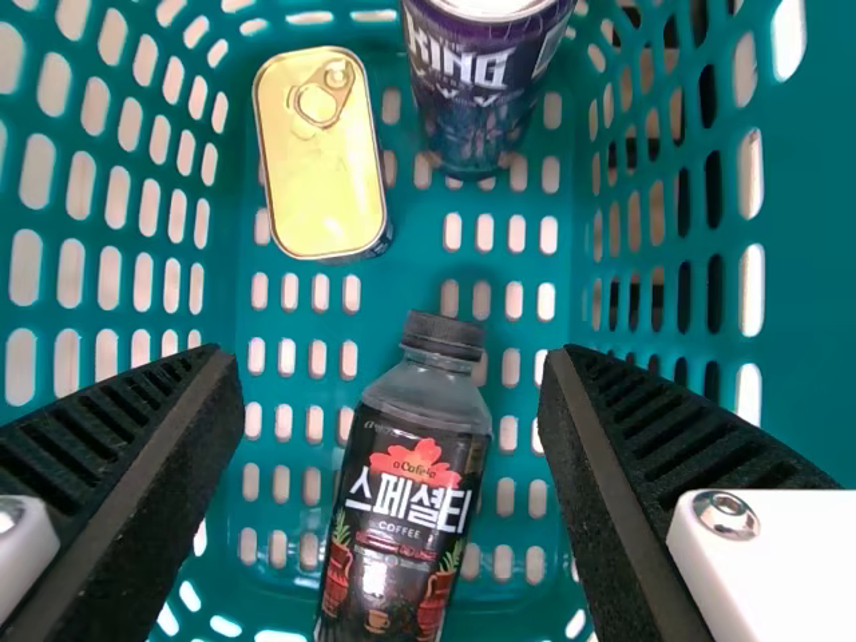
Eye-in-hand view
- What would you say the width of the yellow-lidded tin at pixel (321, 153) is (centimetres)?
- About 5.6 centimetres.
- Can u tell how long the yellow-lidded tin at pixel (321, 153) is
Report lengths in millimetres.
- About 102 millimetres.
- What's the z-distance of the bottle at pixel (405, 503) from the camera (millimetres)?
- About 224 millimetres.
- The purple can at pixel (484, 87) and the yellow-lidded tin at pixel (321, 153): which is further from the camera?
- The yellow-lidded tin.
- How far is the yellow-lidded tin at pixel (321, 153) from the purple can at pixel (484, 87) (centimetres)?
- About 10.1 centimetres.
